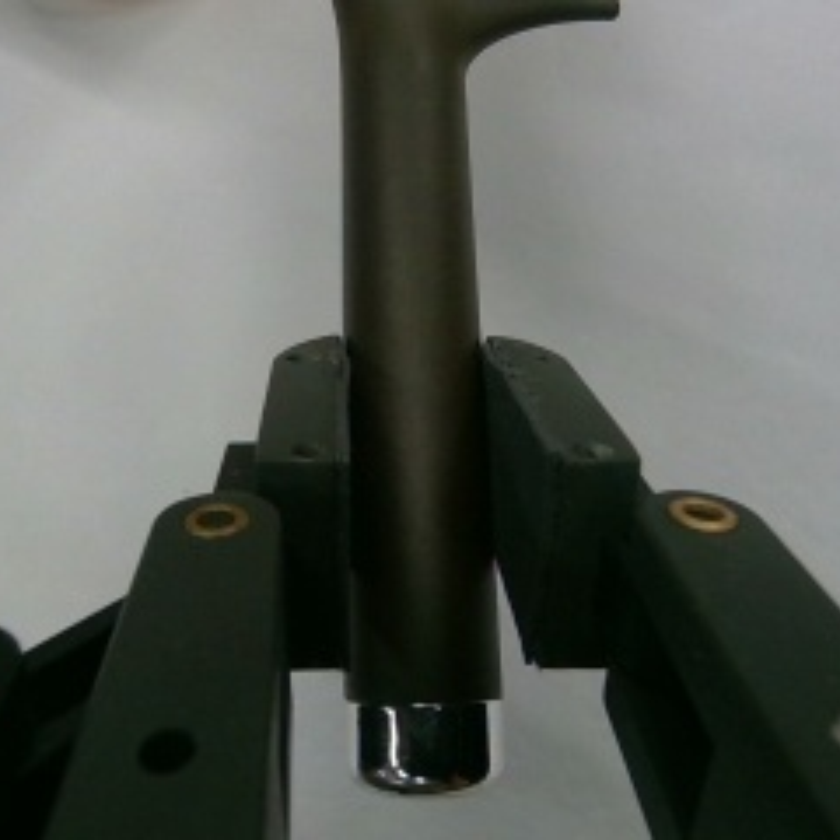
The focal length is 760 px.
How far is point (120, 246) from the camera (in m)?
0.20
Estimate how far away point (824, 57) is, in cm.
17.3
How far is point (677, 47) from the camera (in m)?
0.18
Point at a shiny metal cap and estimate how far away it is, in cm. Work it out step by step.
Location: (421, 743)
Endpoints: (358, 749), (491, 749)
Apparent size = 491 - 358 = 133 px
Actual size: about 1.5 cm
Distance = focal length * actual size / apparent size = 760 * 1.5 / 133 = 8.6 cm
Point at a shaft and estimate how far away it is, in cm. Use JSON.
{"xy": [414, 351], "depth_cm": 9.5}
